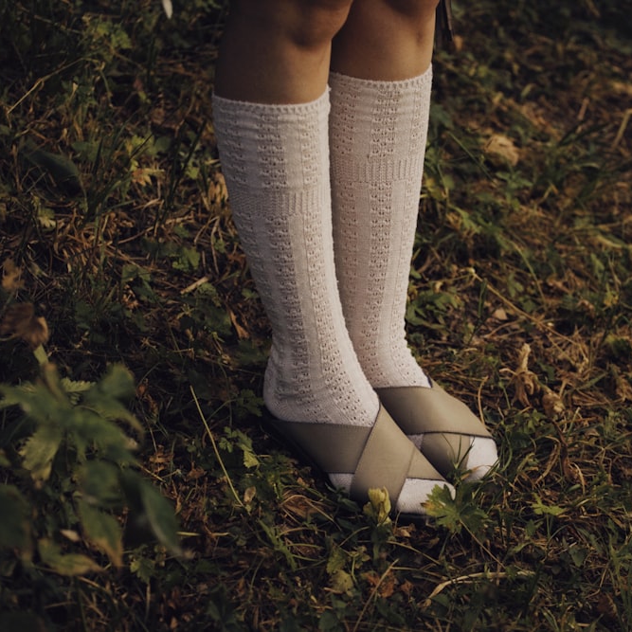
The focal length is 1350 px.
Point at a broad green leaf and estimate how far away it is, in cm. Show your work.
Position in the image: (151, 511)
Edges: (123, 471), (179, 551)
Apparent size = sqrt((179 - 123)^2 + (551 - 471)^2) = 98 px
Physical size ≈ 7.6 cm
Distance = focal length * physical size / apparent size = 1350 * 7.6 / 98 = 104.7 cm
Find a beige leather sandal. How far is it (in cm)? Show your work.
Position in the image: (362, 454)
Edges: (273, 425), (445, 480)
Apparent size = sqrt((445 - 273)^2 + (480 - 425)^2) = 181 px
Physical size ≈ 18.0 cm
Distance = focal length * physical size / apparent size = 1350 * 18.0 / 181 = 134.3 cm
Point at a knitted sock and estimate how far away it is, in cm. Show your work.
Position in the image: (296, 265)
Edges: (256, 103), (398, 510)
Apparent size = sqrt((398 - 256)^2 + (510 - 103)^2) = 431 px
Physical size ≈ 40.1 cm
Distance = focal length * physical size / apparent size = 1350 * 40.1 / 431 = 125.6 cm
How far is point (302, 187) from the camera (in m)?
1.223
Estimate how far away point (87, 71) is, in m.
1.648
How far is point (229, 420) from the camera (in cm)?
139.4
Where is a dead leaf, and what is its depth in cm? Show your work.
Position in the image: (523, 377)
Edges: (522, 345), (525, 406)
Apparent size = sqrt((525 - 522)^2 + (406 - 345)^2) = 61 px
Physical size ≈ 6.9 cm
Distance = focal length * physical size / apparent size = 1350 * 6.9 / 61 = 152.7 cm
